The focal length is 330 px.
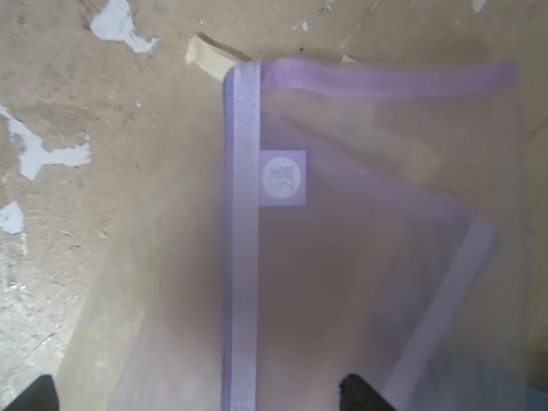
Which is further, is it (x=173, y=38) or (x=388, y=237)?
(x=388, y=237)

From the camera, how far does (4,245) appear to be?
0.126 m

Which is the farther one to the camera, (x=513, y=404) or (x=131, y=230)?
(x=513, y=404)

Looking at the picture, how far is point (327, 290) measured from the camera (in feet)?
0.518

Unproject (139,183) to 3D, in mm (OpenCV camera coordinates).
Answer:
(-61, -10, 140)

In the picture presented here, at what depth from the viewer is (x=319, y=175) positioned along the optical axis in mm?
158

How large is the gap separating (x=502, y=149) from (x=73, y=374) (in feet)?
0.716

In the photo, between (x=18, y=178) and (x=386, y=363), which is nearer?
(x=18, y=178)

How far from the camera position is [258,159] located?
0.442ft

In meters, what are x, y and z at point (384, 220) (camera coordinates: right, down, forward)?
(0.047, 0.006, 0.164)

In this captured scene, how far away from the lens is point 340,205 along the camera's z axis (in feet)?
0.524

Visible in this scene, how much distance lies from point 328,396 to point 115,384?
3.84 inches

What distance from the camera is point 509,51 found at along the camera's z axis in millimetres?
178

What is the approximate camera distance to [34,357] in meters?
0.128

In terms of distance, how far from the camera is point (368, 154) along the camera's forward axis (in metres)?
0.163

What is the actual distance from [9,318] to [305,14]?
0.189 meters

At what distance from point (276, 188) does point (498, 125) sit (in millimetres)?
104

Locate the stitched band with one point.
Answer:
[240,271]

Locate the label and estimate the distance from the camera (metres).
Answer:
(283, 177), 0.152 metres
